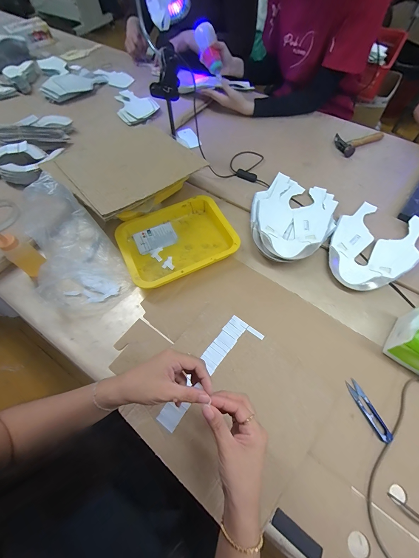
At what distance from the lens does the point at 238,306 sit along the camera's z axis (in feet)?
1.758

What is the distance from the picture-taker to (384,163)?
0.731m

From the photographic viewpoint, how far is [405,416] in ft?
1.396

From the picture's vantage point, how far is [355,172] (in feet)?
2.341

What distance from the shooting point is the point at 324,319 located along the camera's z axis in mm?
504

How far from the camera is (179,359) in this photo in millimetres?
320

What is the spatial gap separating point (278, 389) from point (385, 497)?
0.209 m

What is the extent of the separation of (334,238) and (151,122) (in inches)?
25.51

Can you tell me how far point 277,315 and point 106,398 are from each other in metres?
0.352

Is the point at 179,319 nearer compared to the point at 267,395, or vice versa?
the point at 267,395

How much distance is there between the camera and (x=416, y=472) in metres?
0.391

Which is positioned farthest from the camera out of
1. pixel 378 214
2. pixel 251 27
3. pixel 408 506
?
pixel 251 27

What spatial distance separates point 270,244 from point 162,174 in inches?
11.77

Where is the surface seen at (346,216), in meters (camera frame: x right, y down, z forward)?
(0.347, -0.158, 0.629)

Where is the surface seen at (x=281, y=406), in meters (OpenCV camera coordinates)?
(0.128, 0.225, 0.439)

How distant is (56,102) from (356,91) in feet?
3.433

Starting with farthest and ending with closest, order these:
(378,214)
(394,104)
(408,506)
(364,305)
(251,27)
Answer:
(394,104)
(251,27)
(378,214)
(364,305)
(408,506)

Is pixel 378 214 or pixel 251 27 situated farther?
pixel 251 27

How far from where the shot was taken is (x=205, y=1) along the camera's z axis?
92.7 centimetres

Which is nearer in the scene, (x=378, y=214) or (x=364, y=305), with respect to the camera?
(x=364, y=305)

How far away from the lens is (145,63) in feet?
3.250

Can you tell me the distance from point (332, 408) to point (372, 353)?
0.134 metres

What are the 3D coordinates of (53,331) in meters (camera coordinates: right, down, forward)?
(-0.324, 0.110, 0.516)
